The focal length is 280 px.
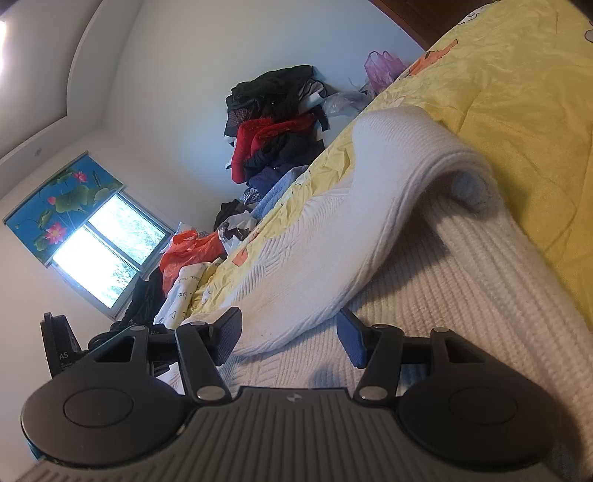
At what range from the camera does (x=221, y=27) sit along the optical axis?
1.62 meters

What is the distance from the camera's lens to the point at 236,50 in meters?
1.75

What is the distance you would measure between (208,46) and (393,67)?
4.947 feet

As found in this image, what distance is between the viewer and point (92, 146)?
2458 millimetres

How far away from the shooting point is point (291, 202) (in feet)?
1.62

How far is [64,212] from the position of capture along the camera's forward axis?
2.07 metres

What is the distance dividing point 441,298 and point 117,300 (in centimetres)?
269.1

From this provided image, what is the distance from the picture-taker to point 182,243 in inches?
41.87

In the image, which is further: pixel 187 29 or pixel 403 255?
pixel 187 29

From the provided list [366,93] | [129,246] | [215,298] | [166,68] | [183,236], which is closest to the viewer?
[215,298]

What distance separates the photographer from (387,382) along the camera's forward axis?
0.06m

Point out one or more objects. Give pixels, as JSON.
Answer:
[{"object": "window", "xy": [103, 255]}, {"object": "folded sleeve", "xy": [352, 230]}]

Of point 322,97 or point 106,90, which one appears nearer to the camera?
point 322,97

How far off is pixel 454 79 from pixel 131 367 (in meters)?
0.33

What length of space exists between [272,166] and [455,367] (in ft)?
5.37

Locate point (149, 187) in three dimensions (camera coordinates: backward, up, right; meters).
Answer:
(-2.755, 0.707, -1.650)

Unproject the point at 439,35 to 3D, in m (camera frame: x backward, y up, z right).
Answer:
(-1.206, 1.408, 0.948)

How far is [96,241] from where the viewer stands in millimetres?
2244
